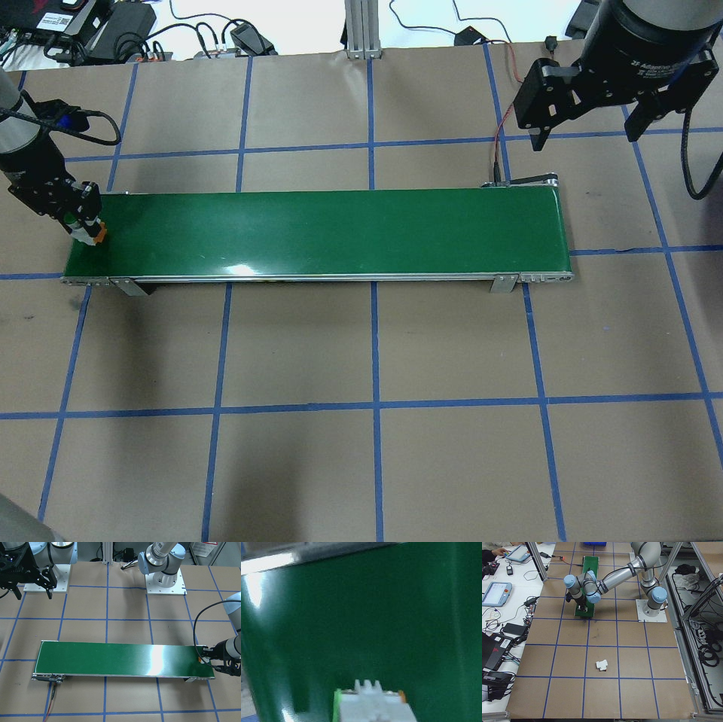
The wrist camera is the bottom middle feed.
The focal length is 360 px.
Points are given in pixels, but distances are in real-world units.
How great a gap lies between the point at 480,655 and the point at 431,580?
47 millimetres

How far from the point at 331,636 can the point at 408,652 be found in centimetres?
3.8

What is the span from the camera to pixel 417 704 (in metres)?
0.182

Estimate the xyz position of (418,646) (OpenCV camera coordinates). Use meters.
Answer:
(0.027, 0.007, 0.172)

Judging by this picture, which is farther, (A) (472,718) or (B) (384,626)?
(A) (472,718)

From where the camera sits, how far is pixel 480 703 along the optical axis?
189 millimetres

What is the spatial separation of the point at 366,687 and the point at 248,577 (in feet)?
0.239

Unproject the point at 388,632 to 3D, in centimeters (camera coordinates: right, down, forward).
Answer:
(1.2, 0.0, 16.7)

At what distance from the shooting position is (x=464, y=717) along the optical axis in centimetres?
19.0

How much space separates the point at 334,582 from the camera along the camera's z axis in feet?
0.505

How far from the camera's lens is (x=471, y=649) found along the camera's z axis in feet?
0.584

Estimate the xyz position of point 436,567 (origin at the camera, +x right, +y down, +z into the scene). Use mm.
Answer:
(33, -29, 161)

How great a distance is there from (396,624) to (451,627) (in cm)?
2.7

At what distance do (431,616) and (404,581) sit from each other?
2.2 cm

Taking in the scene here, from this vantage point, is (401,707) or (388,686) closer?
(401,707)

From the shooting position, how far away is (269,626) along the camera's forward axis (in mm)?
156

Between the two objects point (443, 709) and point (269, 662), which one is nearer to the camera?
point (269, 662)

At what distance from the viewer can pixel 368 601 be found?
160 mm

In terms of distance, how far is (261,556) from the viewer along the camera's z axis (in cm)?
14.5

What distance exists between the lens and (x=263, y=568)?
0.144 m

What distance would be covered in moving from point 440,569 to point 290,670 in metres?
0.082
